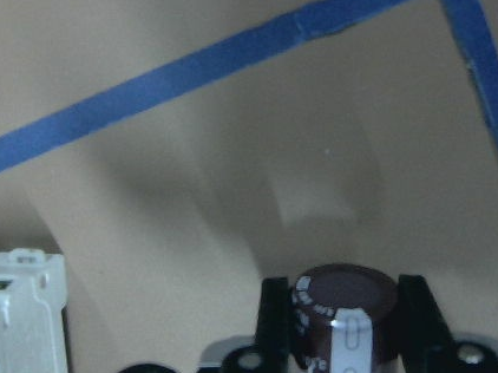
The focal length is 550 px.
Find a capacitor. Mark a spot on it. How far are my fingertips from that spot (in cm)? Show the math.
Where the fingertips would meet: at (341, 311), depth ≈ 16.0 cm
Capacitor: at (345, 302), depth ≈ 13.9 cm
Ahead = object depth - fingertip depth = 13.9 - 16.0 = -2.1 cm
Right of the fingertips ≈ -0.1 cm
Down from the fingertips ≈ -1.0 cm
Straight-line distance = √(ahead² + right² + down²) = √((-2.1)² + (-0.1)² + (-1.0)²) = 2.3 cm
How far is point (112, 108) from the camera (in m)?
0.161
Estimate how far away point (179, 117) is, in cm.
16.0
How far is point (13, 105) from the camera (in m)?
0.162
